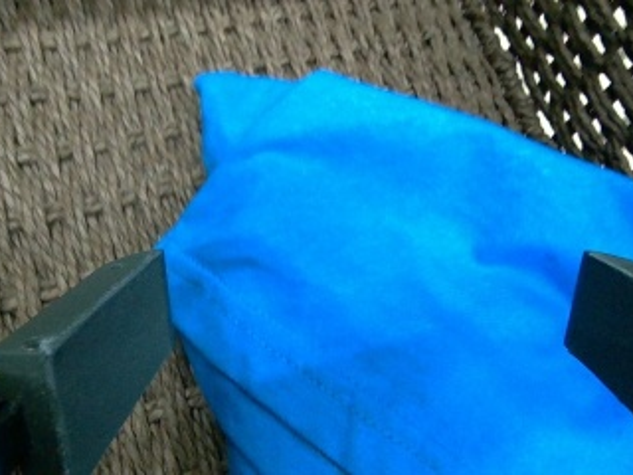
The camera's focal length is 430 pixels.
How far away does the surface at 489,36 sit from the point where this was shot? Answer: It's about 20 cm away.
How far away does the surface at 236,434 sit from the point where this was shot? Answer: It's about 12 cm away.
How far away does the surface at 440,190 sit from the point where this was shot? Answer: It's about 14 cm away.
